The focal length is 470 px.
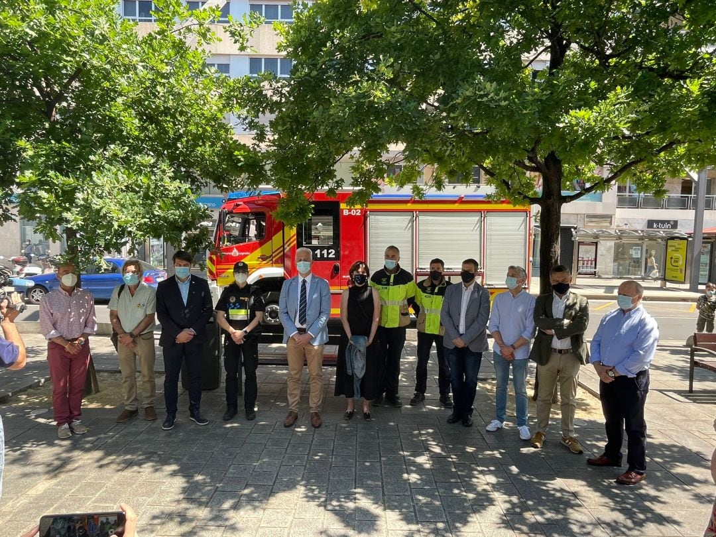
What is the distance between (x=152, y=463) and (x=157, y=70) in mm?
4638

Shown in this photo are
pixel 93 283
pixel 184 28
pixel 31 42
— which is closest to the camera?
pixel 31 42

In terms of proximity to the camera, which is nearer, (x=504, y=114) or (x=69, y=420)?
(x=504, y=114)

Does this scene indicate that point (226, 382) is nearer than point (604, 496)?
No

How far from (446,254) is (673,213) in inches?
890

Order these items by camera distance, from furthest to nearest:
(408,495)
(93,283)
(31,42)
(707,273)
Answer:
1. (707,273)
2. (93,283)
3. (31,42)
4. (408,495)

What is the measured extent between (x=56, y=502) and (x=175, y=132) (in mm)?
4289

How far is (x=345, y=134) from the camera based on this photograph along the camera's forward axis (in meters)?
4.68

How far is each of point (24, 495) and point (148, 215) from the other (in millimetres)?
2774

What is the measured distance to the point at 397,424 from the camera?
18.0 ft

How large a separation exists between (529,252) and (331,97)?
8997 millimetres

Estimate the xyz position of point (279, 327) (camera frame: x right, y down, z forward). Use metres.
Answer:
(-1.15, 0.86, 6.81)

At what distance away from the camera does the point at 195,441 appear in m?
4.96

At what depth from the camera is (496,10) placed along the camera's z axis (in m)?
4.86

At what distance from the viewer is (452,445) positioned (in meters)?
4.95

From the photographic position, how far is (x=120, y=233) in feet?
16.1

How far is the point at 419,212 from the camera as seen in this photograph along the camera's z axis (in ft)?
39.6

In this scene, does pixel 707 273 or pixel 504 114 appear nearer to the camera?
pixel 504 114

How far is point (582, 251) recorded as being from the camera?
21.7 metres

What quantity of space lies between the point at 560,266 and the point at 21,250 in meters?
30.9

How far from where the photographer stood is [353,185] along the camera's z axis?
23.2ft

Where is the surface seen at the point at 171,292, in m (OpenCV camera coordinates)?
(-2.18, 0.28, 5.44)

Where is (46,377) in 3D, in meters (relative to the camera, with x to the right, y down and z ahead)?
(-4.77, 1.67, 7.12)
